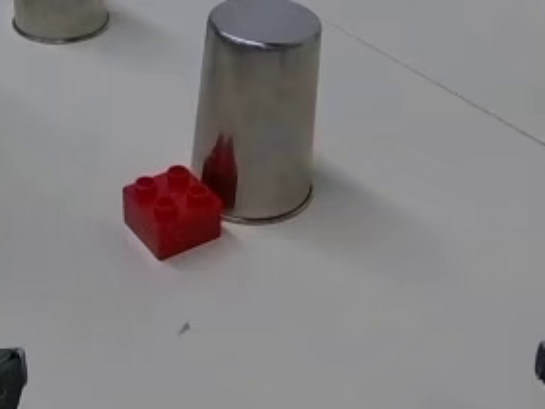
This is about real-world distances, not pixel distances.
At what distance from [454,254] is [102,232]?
5.63 inches

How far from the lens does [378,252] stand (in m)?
0.31

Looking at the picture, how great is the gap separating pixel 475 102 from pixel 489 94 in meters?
0.01

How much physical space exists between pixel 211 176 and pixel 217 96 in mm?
34

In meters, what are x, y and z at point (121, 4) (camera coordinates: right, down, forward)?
(-0.092, -0.120, 0.475)

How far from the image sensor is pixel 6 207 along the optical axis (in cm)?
31.6

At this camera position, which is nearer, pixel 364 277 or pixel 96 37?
pixel 364 277

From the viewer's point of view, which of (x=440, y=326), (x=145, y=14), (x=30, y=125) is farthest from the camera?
(x=145, y=14)

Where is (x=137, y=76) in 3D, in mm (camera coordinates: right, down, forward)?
(-72, -67, 412)

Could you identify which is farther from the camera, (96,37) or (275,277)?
(96,37)

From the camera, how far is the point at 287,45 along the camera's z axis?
29.2cm

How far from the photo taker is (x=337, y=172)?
1.166 feet

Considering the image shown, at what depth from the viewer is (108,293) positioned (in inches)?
11.14

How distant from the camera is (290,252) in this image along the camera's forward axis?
0.31 meters

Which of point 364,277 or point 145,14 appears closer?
point 364,277

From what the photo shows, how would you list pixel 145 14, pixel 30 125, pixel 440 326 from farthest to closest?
pixel 145 14 → pixel 30 125 → pixel 440 326

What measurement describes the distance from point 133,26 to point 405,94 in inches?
6.34

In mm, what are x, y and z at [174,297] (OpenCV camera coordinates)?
(-37, 35, 284)

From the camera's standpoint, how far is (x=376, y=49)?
0.46 m

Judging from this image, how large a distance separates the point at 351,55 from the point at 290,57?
0.16m

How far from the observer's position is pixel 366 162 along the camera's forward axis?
1.194 ft

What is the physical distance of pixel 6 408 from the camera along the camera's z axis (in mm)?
92

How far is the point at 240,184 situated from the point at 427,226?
0.08m
